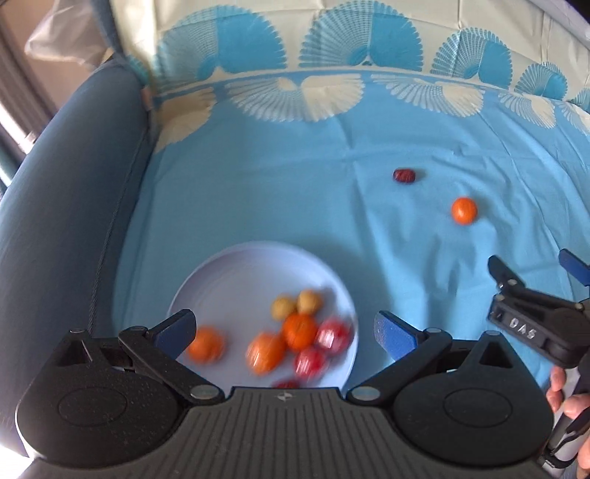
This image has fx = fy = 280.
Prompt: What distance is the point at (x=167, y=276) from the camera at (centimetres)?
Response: About 31.0 cm.

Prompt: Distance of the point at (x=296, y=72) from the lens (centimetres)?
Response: About 46.8 cm.

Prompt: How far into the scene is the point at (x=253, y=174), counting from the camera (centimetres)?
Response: About 38.3 cm.

